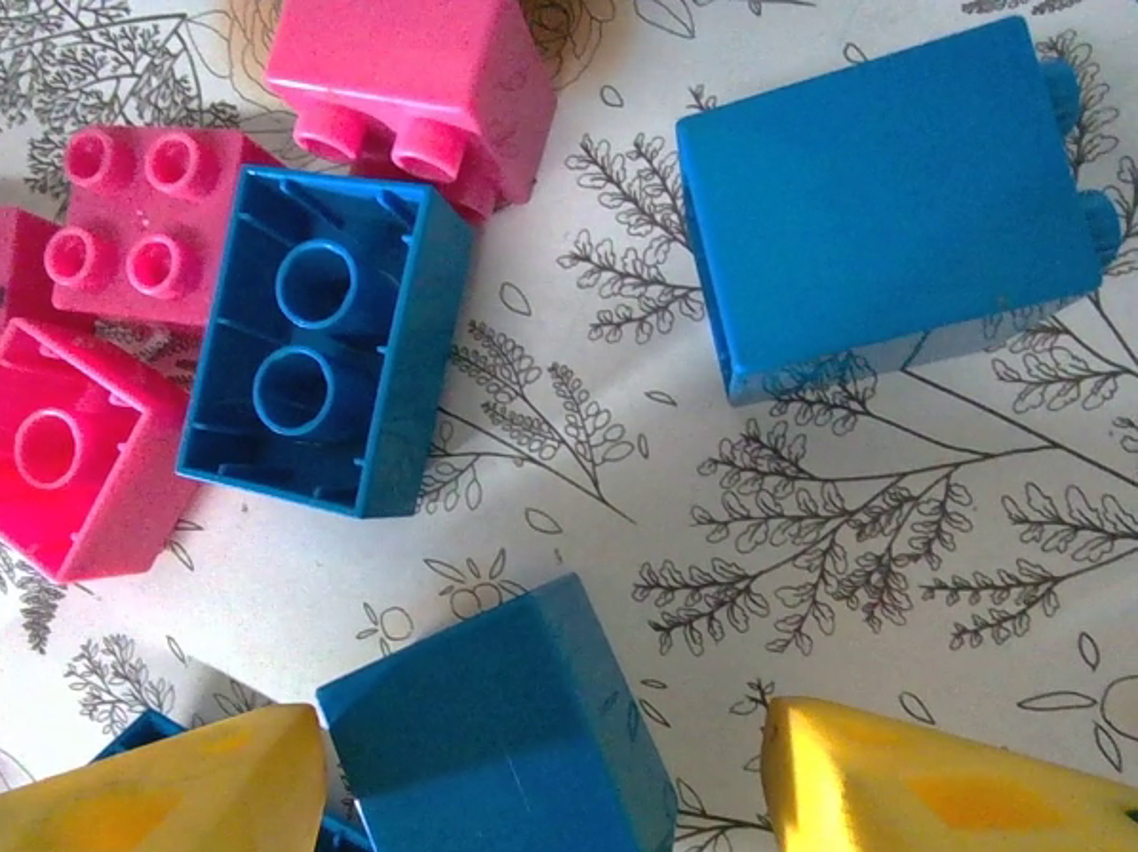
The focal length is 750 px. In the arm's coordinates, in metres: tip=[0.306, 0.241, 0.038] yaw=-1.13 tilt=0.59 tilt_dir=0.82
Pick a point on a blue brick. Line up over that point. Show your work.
Blue brick: at (501, 752)
Where the gripper would land: (544, 738)
Gap right in the image ≈ -0.003 m
Gap up in the image ≈ 0.000 m
Image right, in the arm's axes = (cos(yaw), sin(yaw)) = (cos(-1.13), sin(-1.13)) = (0.427, -0.904)
Image up, in the arm's axes = (-sin(yaw), cos(yaw)) = (0.904, 0.427)
Move = gap right × image right + gap up × image up = -0.003 × (0.427, -0.904) + 0.000 × (0.904, 0.427) = (-0.001, 0.003) m
New position = tip + move = (0.306, 0.241) + (-0.001, 0.003) = (0.305, 0.244) m
Length of the move = √((-0.001)² + 0.003²) = 0.003 m
Lined up before the move (within 0.02 m)? 0.003 < 0.02, so yes
